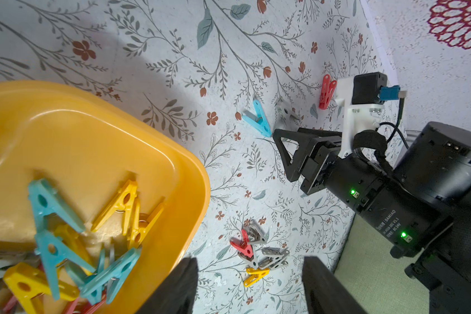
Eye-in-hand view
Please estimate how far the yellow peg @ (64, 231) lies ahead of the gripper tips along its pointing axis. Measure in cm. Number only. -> 6.2
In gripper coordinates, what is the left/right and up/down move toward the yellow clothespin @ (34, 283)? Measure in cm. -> left by 18.4, down by 6.9
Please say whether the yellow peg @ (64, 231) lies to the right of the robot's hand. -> No.
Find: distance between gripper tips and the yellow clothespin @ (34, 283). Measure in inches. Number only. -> 7.8
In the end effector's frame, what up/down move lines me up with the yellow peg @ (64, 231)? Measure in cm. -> down by 4.2
